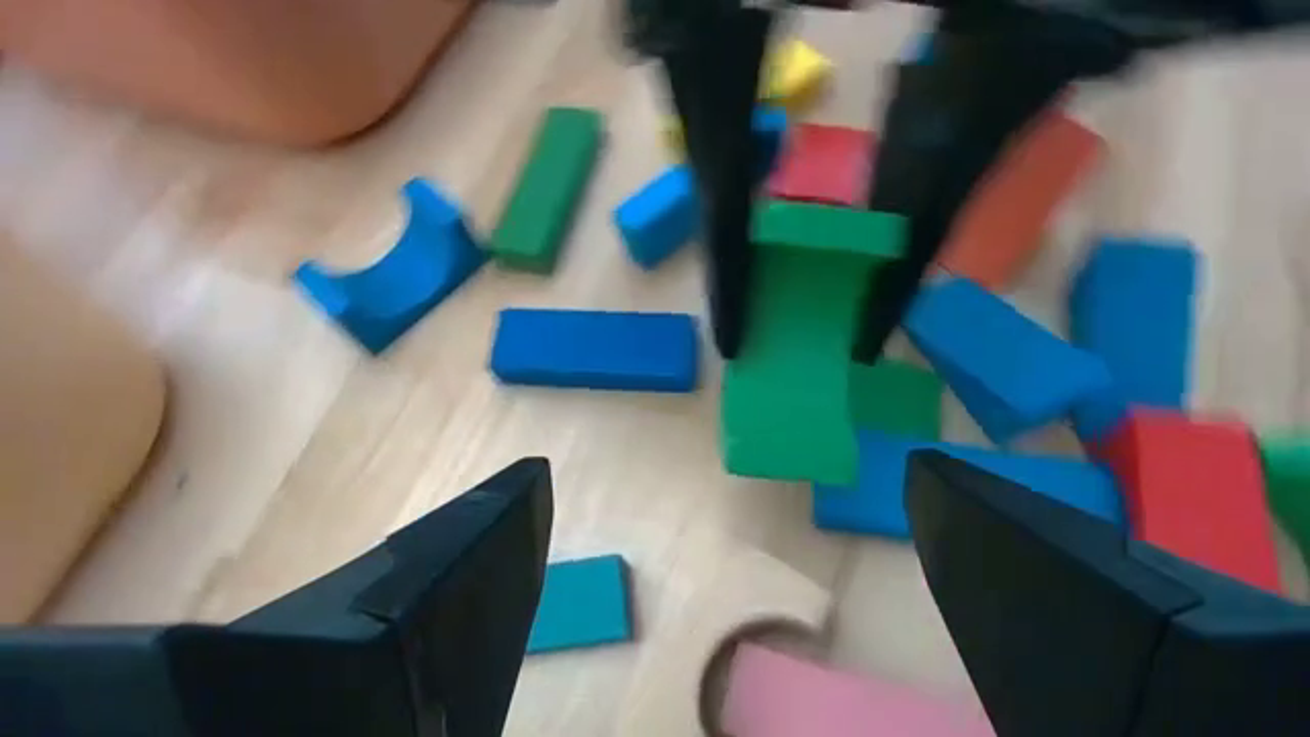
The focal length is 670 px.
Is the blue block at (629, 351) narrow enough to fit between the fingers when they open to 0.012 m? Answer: no
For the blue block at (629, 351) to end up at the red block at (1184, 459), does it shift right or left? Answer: right
